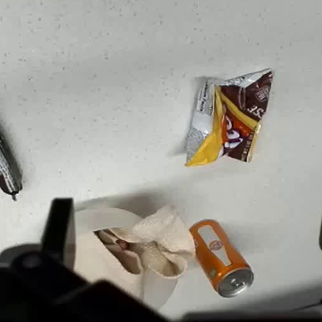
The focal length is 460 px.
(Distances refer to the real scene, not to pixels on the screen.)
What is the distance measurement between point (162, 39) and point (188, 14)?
1.53 inches

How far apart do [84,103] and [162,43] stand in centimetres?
11.0

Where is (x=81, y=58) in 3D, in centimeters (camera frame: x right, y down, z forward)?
(-8.6, -11.1, 49.0)

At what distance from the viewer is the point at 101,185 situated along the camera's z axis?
58.9cm

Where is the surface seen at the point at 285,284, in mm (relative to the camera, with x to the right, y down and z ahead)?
(222, 224, 858)

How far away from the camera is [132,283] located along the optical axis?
1.768ft

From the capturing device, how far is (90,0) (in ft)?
1.514

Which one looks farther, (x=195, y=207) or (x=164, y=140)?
(x=195, y=207)

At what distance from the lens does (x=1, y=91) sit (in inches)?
18.73

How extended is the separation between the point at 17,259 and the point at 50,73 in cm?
40.3

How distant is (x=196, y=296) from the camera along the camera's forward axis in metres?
0.785

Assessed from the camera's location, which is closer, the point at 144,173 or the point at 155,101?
the point at 155,101

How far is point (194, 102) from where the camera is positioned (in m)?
0.573

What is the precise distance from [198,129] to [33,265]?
1.550 ft

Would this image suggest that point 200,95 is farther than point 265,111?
No

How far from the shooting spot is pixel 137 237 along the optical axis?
57.0 cm

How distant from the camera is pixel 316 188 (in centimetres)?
74.2
